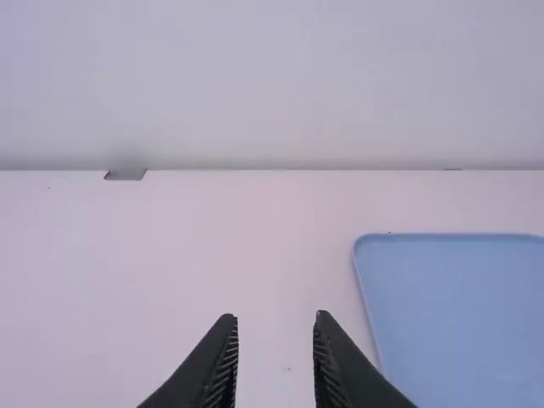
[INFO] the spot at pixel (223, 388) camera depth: 7.2 cm.
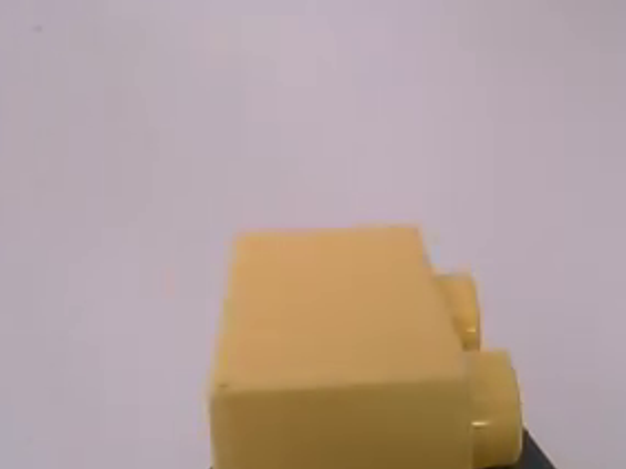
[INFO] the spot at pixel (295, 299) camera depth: 7.5 cm.
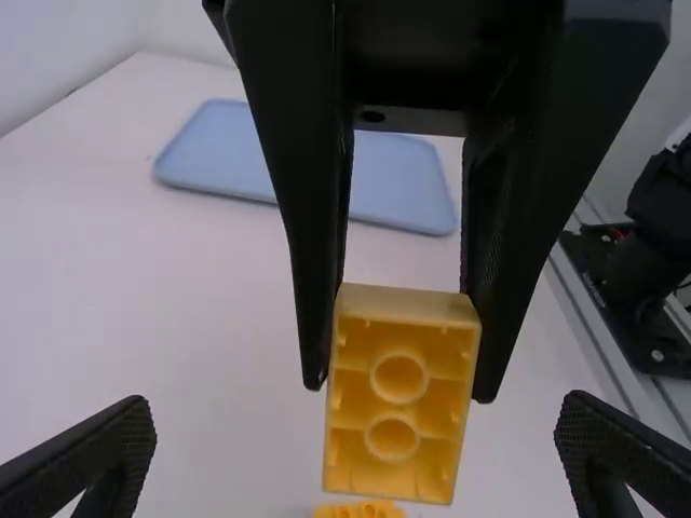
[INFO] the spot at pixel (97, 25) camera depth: 66.7 cm.
